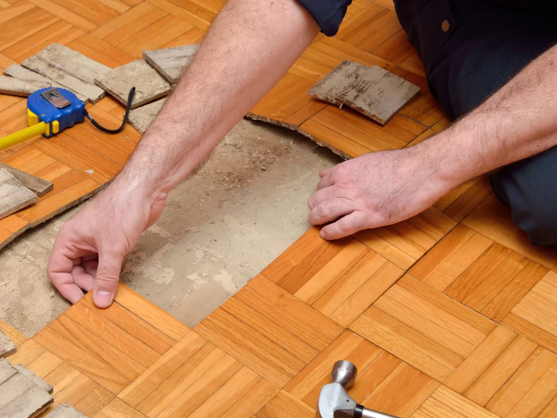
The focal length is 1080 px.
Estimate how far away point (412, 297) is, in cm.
121.9
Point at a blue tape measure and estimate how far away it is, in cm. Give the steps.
Pixel: (54, 109)
Opposite edges: (26, 107), (83, 111)
Size in pixels = √((83 − 26)² + (111 − 107)²) = 57 px
Real size ≈ 7.3 cm
Depth = focal length × real size ÷ size in pixels = 1080 × 7.3 ÷ 57 = 138.3 cm
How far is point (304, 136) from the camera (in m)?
1.439
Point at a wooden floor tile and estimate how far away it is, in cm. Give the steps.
Pixel: (199, 393)
Opposite edges: (126, 388), (268, 399)
Size in pixels = √((268 − 126)² + (399 − 388)²) = 142 px
Real size ≈ 14.8 cm
Depth = focal length × real size ÷ size in pixels = 1080 × 14.8 ÷ 142 = 112.6 cm
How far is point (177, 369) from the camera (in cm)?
113.6
